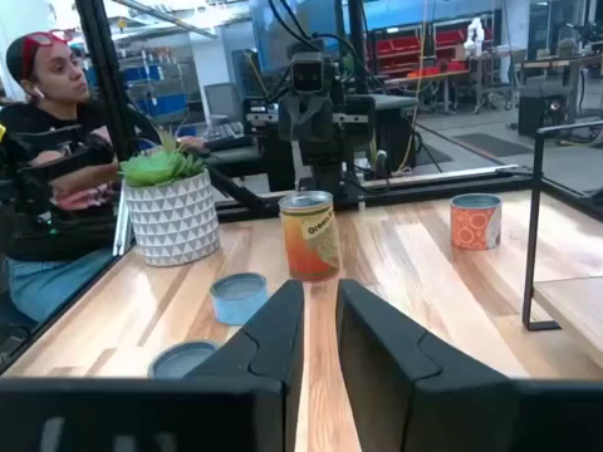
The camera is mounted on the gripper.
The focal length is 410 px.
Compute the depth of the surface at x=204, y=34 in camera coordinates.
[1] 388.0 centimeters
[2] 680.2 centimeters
[1]
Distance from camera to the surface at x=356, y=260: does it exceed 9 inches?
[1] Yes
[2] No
[1]
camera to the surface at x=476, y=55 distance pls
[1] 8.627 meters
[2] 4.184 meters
[2]
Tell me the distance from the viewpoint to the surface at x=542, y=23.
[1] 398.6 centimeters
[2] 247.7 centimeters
[1]
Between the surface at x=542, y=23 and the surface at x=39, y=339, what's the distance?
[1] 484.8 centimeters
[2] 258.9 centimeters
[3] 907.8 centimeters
[1]
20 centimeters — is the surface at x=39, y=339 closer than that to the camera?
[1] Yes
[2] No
[2]
